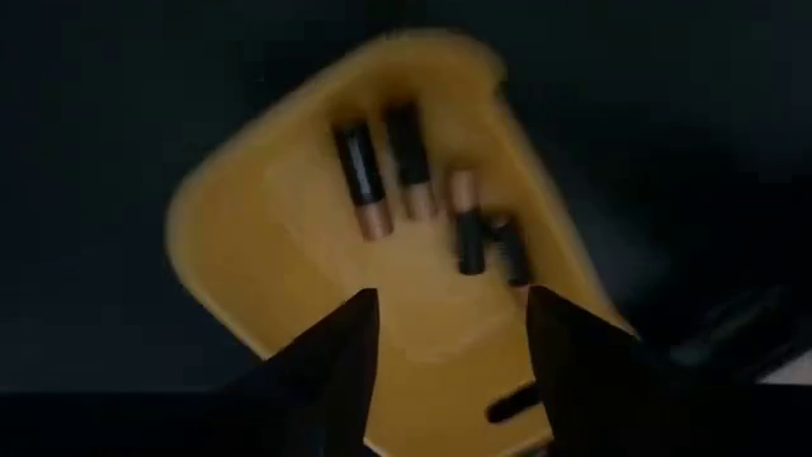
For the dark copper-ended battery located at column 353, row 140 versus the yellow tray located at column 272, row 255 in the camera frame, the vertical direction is up.
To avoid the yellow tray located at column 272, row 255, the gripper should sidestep right.
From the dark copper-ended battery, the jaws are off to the right as seen in the photo.
